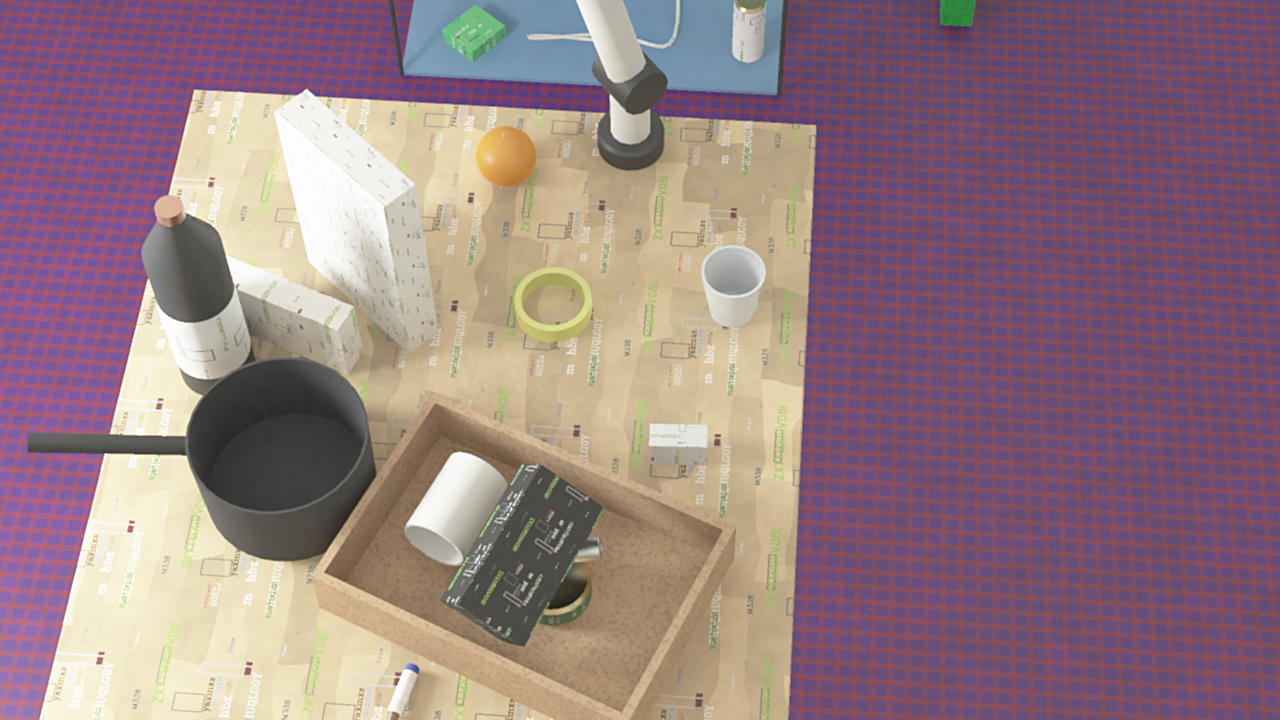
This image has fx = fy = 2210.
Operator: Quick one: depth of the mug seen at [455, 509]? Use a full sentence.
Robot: The mug seen at [455, 509] is at a depth of 2.39 m.
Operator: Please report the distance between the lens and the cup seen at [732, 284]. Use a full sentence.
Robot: Relative to the camera, the cup seen at [732, 284] sits at a depth of 2.63 m.
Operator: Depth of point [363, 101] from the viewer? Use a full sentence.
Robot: In this image, the depth of point [363, 101] is roughly 2.81 m.
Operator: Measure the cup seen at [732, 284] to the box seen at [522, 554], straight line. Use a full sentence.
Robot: The box seen at [522, 554] lies at a distance from the cup seen at [732, 284] of about 0.50 m.
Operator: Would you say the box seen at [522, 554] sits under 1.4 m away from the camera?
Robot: no
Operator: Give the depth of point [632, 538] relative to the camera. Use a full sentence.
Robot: Along the camera's viewing axis, point [632, 538] is 2.46 m out.
